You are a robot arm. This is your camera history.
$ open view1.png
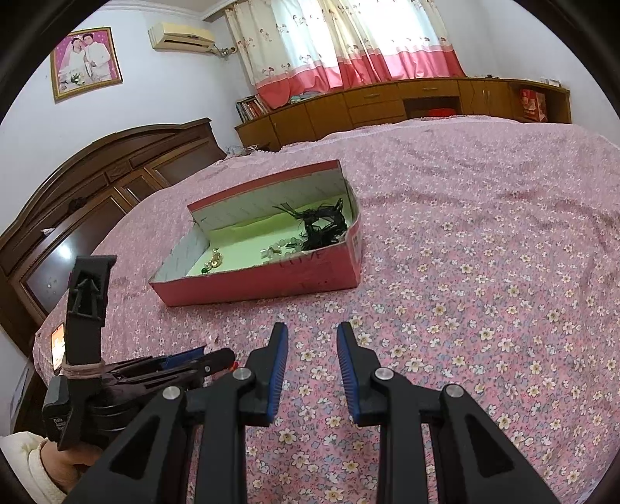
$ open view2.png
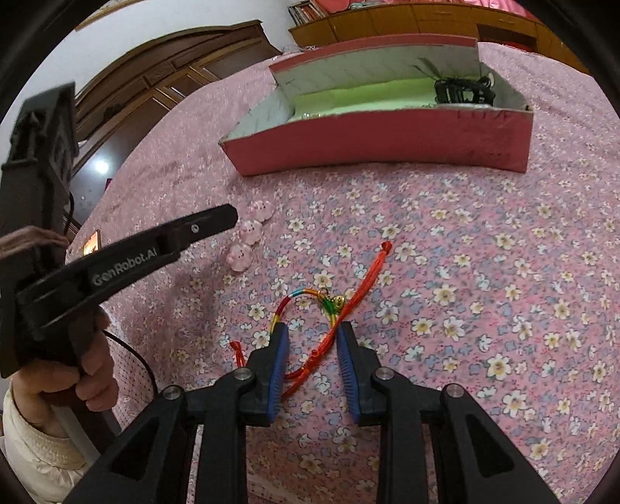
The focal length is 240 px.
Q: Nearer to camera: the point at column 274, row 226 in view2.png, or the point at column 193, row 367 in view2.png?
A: The point at column 193, row 367 in view2.png.
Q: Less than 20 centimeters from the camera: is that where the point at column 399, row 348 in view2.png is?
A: Yes.
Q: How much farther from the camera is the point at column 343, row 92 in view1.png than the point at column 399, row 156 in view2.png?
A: 154.1 centimeters.
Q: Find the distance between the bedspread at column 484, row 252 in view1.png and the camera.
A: 18.2 centimeters.
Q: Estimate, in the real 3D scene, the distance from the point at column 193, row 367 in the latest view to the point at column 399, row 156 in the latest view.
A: 21.2 centimeters.
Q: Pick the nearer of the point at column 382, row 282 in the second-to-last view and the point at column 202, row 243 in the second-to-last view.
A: The point at column 382, row 282 in the second-to-last view.
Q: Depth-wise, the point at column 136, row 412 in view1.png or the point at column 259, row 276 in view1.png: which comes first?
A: The point at column 136, row 412 in view1.png.
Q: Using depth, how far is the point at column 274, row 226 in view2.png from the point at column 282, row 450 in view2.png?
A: 15.0 centimeters.
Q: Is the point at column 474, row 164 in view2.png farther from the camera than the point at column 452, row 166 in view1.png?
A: No.
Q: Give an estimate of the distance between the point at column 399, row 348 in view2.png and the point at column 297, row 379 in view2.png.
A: 5.1 centimeters.
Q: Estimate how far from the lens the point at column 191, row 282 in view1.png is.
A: 24.6 centimeters.
